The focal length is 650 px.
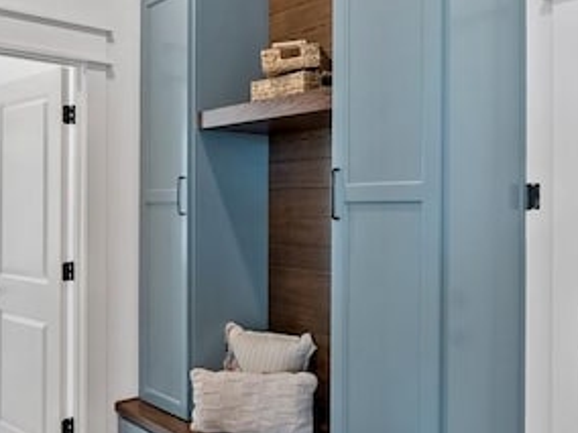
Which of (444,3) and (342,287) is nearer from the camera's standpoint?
(444,3)

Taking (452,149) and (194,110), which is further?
(194,110)

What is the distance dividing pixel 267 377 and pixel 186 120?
1.11m

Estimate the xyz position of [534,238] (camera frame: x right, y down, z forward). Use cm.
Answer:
(76, 7, 194)

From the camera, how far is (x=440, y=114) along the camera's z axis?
1.72 meters

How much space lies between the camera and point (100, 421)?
3.07m

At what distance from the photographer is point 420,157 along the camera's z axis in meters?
1.78

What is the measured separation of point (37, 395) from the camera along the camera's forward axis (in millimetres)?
3260

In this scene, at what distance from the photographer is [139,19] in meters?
3.13

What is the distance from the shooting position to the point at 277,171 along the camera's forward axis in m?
2.98

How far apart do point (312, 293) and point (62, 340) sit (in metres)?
1.17

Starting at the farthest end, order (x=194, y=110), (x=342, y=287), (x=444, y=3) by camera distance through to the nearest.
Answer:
(x=194, y=110) → (x=342, y=287) → (x=444, y=3)

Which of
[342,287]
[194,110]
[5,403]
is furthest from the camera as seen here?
[5,403]

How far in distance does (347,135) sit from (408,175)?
281 mm

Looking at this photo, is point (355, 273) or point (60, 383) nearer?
point (355, 273)

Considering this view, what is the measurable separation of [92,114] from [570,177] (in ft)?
6.85

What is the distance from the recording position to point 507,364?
1929 millimetres

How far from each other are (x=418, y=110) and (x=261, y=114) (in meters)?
0.84

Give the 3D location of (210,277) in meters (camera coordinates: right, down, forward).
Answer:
(-0.32, 0.26, 2.87)

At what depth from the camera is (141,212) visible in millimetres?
3140

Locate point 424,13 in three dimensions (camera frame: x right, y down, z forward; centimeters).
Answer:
(38, -56, 176)

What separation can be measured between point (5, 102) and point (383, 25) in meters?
2.37

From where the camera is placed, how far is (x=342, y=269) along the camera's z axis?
2030mm
